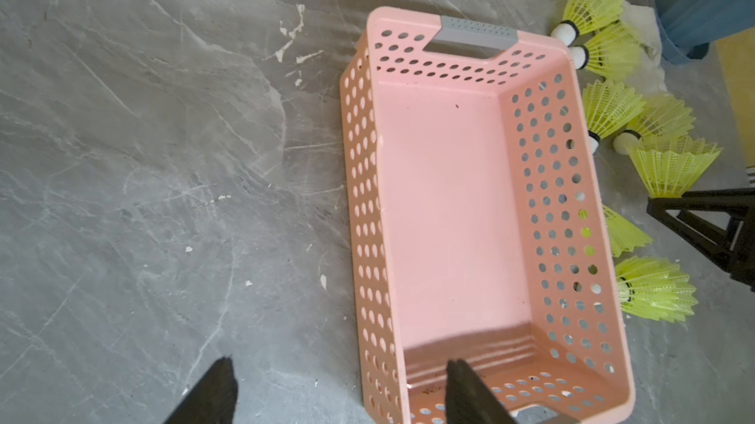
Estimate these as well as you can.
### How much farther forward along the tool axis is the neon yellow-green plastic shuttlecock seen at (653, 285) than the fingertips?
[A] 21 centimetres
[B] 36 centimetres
A

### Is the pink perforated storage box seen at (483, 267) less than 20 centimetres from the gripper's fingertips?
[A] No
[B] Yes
A

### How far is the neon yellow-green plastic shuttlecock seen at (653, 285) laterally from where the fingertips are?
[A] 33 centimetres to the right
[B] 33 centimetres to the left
A

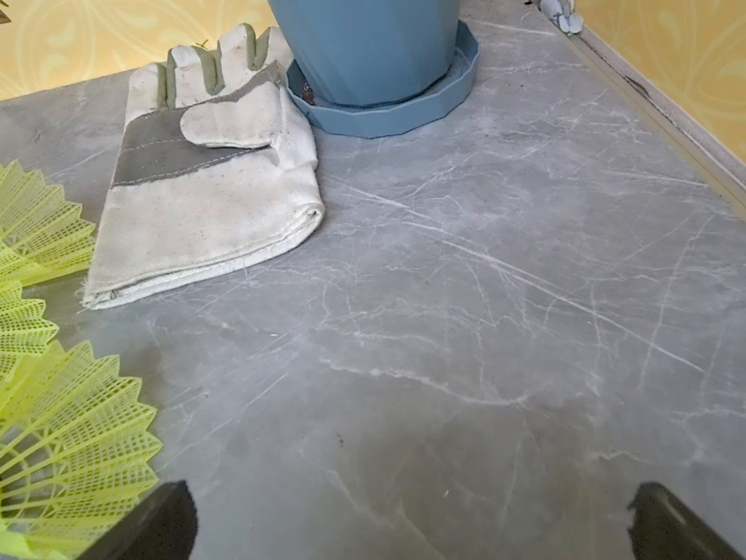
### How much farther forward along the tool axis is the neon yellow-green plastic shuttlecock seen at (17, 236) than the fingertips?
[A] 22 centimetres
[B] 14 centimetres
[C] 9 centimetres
B

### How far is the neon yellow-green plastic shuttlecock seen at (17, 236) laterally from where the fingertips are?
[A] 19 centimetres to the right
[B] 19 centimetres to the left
B

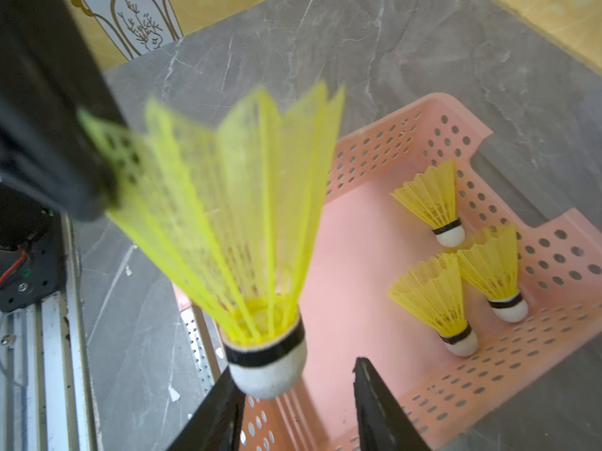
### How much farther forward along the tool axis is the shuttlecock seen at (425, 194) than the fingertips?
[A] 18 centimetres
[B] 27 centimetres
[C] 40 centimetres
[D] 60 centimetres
A

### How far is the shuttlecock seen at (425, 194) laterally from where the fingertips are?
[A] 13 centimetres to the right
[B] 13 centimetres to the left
A

